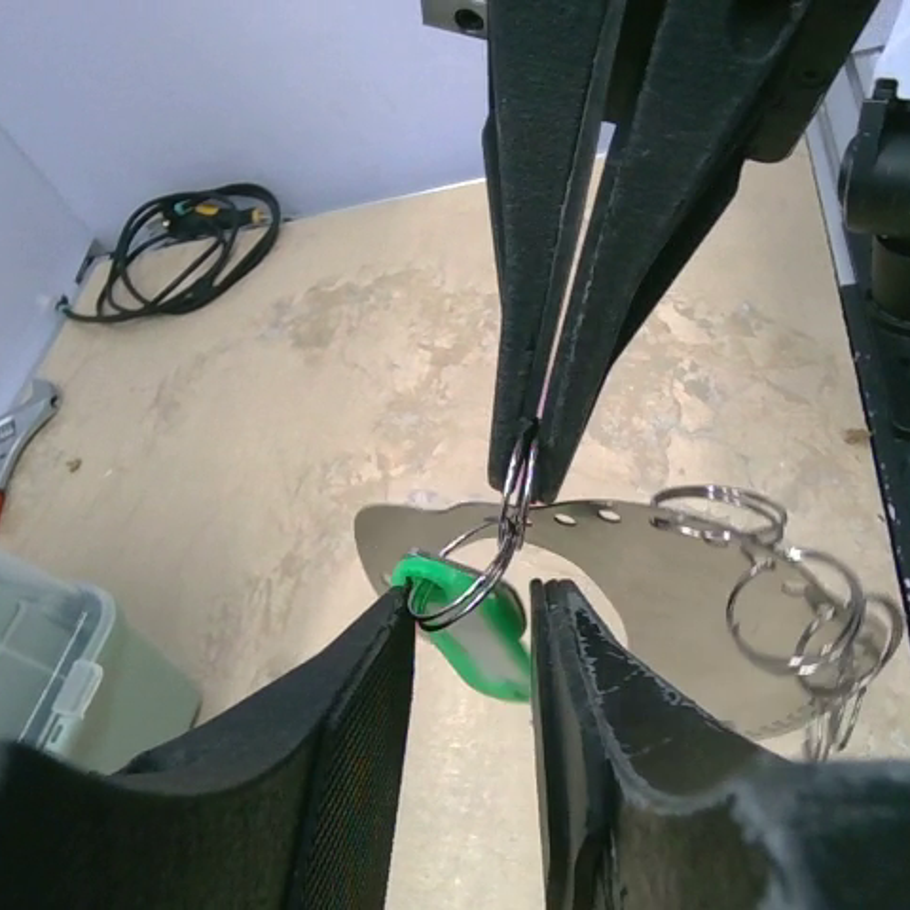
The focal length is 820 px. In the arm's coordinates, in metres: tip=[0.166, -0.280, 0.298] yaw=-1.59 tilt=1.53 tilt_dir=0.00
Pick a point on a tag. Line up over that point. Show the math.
Tag: at (476, 643)
Going straight down, the gripper lands at: (482, 595)
Error right in the image ≈ -0.003 m
Error up in the image ≈ -0.006 m
Image right, in the arm's axes = (cos(yaw), sin(yaw)) = (cos(-1.59), sin(-1.59)) = (-0.019, -1.000)
Image up, in the arm's axes = (-sin(yaw), cos(yaw)) = (1.000, -0.019)
Move = error right × image right + error up × image up = -0.003 × (-0.019, -1.000) + (-0.006) × (1.000, -0.019) = (-0.006, 0.003) m
Target = tip + move = (0.166, -0.280) + (-0.006, 0.003) = (0.160, -0.277) m
Distance to move = √((-0.006)² + 0.003²) = 0.007 m
Lined up before moving (within 0.02 m)? 0.007 < 0.02, so yes
